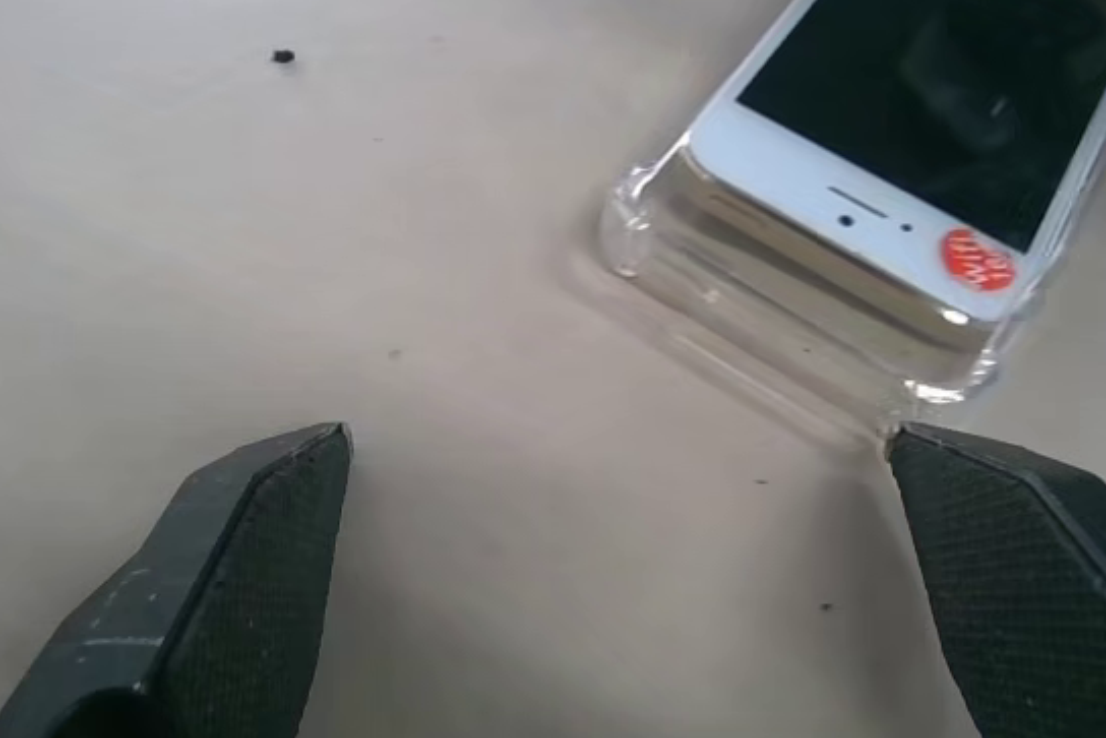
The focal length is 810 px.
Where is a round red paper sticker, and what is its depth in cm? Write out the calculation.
Location: (978, 265)
Endpoints: (943, 241), (1010, 284)
Size in the image = sqrt((1010 - 943)^2 + (284 - 241)^2) = 80 px
Actual size: about 1.1 cm
Distance = focal length * actual size / size in the image = 810 * 1.1 / 80 = 11.1 cm
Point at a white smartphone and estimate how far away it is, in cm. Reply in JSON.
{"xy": [905, 149], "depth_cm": 12.3}
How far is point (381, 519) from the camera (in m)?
0.102
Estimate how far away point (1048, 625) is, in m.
0.070
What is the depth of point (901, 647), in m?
0.098
